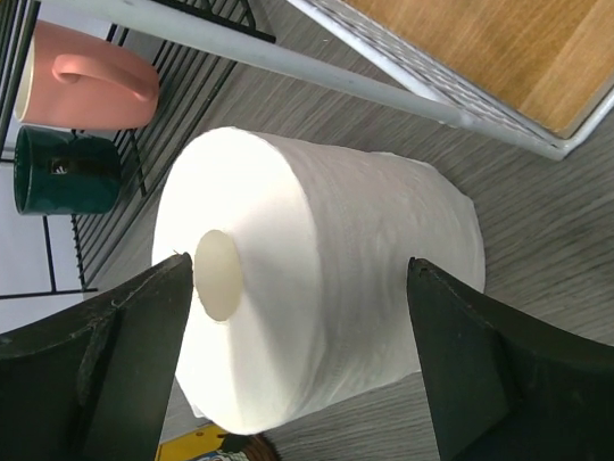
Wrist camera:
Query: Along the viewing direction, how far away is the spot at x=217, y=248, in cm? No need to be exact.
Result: 16 cm.
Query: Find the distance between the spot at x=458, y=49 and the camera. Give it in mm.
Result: 186 mm.
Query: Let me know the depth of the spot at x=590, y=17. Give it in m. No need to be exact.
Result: 0.15 m.
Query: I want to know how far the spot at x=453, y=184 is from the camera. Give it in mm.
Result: 202 mm.
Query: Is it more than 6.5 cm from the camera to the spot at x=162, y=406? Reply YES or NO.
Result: YES.
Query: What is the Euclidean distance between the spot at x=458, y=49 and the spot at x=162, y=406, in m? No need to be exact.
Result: 0.17 m.
